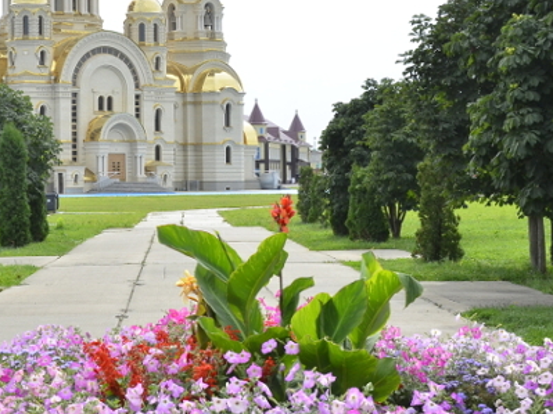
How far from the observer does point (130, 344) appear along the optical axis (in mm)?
5744

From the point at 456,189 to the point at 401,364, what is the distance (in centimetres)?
1085

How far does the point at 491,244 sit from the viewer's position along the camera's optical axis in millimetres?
24799

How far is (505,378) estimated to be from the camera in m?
5.49

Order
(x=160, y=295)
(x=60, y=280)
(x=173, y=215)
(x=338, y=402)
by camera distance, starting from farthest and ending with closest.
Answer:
(x=173, y=215)
(x=60, y=280)
(x=160, y=295)
(x=338, y=402)

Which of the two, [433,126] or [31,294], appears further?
[433,126]

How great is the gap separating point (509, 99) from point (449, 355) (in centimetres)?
696

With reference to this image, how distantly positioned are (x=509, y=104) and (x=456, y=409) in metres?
7.63

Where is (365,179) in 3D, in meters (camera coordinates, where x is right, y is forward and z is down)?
(1.82, 23.32, -0.58)

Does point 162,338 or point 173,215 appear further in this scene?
point 173,215

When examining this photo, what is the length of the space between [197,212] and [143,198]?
22.4 m

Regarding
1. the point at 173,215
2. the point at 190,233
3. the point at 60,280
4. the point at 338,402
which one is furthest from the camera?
the point at 173,215

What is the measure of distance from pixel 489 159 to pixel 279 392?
29.5 ft

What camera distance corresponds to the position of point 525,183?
42.7 feet

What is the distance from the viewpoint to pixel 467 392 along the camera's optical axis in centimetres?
562

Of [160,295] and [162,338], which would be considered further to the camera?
[160,295]

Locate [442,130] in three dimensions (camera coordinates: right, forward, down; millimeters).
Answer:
(2378, 16251, -1098)

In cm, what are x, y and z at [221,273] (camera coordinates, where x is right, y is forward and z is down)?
(-28, 563, 33)

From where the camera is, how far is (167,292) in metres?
13.4

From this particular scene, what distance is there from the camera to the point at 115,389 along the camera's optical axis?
16.7ft

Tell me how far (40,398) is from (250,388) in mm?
918

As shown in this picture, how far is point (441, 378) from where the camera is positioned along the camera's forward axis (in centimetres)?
568

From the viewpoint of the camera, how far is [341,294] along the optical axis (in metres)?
5.33
